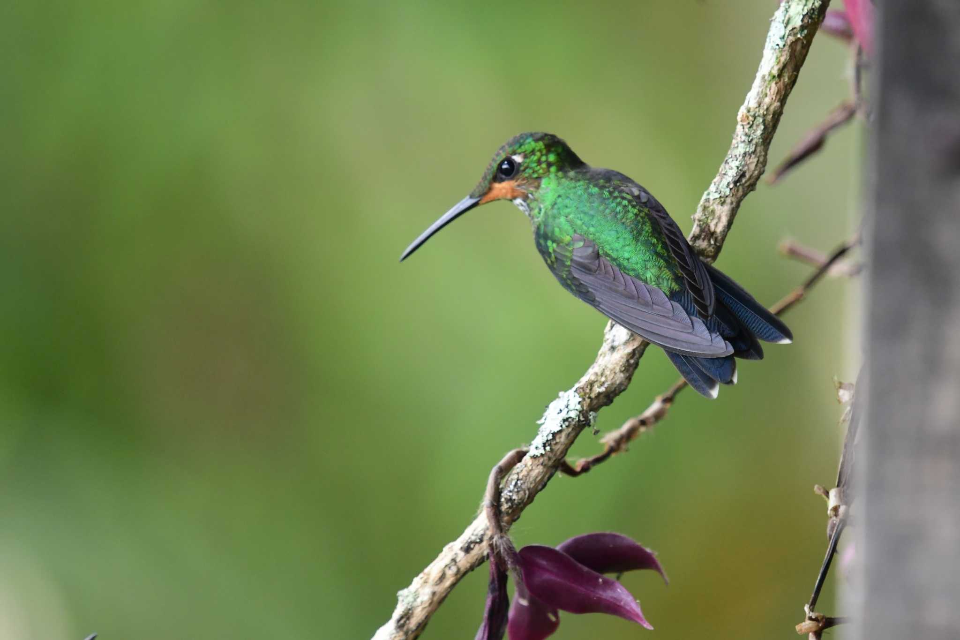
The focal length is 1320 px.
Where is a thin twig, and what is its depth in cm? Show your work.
Pixel: (833, 519)
Edges: (810, 636), (860, 377)
Span in pixels = sqrt((860 - 810)**2 + (636 - 377)**2) = 264 px
Actual span ~ 6.8 cm
Depth = focal length * actual span / span in pixels = 1320 * 6.8 / 264 = 34.0 cm
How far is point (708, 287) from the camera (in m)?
0.36
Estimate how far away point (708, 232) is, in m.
0.36
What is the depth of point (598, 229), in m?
0.39
